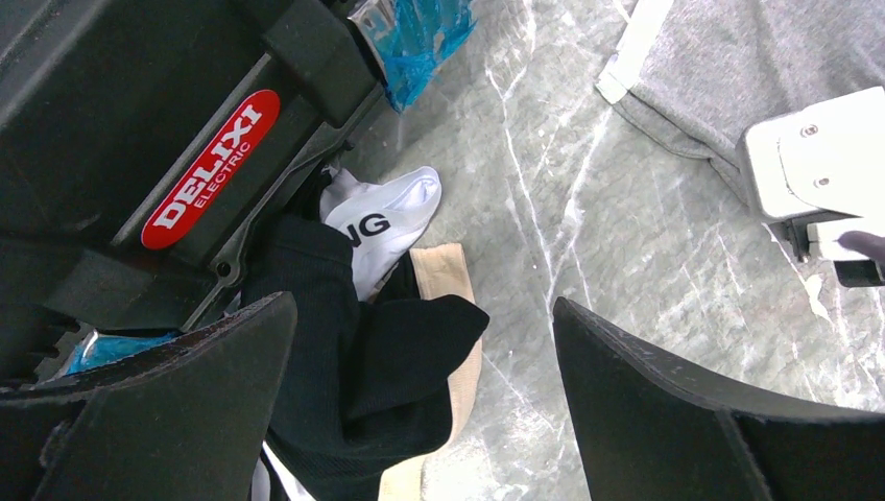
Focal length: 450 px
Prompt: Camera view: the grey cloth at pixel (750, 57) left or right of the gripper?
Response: I'm going with right.

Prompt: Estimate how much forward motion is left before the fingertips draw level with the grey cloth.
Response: 23.1 centimetres from the fingertips.

